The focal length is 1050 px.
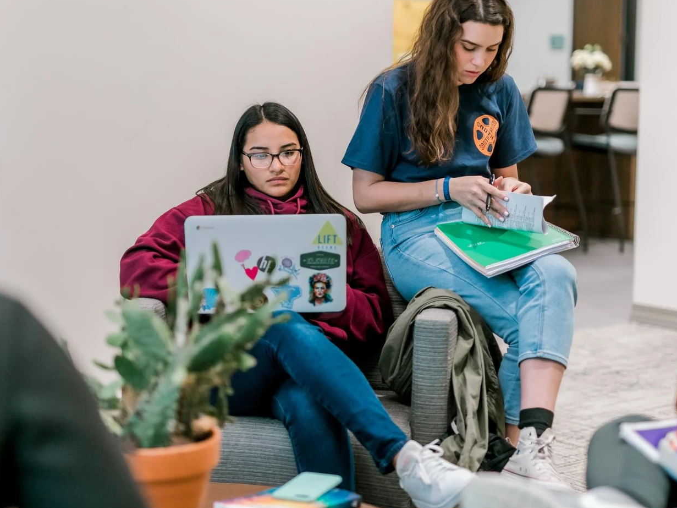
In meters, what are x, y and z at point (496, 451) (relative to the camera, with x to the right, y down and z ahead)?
(0.34, 0.42, 2.26)

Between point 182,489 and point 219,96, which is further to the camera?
point 219,96

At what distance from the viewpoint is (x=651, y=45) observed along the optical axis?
16.3ft

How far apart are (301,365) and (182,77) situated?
1500 millimetres

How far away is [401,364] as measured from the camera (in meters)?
2.33

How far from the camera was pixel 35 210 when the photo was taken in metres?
3.11

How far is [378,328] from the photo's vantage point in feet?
8.28

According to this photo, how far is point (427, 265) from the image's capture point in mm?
2588

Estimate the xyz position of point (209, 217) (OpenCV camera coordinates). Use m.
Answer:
(-0.28, -0.08, 2.25)

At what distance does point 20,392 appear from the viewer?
70 cm

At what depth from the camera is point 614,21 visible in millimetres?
9436

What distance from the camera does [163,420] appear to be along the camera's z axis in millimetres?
1289

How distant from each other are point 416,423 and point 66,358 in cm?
160

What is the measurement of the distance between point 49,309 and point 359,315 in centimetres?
114

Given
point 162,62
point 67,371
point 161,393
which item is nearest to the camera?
point 67,371

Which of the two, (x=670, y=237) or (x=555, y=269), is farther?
(x=670, y=237)

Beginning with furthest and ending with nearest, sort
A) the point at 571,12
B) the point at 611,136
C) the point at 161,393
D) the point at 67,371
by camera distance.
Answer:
the point at 571,12
the point at 611,136
the point at 161,393
the point at 67,371

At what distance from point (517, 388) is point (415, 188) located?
585 millimetres

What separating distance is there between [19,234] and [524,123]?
4.89 ft

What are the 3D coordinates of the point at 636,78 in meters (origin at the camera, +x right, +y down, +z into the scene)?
(2.74, -1.61, 9.61)

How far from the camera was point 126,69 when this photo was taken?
3.21 m

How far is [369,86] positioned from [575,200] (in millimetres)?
5153

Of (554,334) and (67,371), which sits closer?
(67,371)
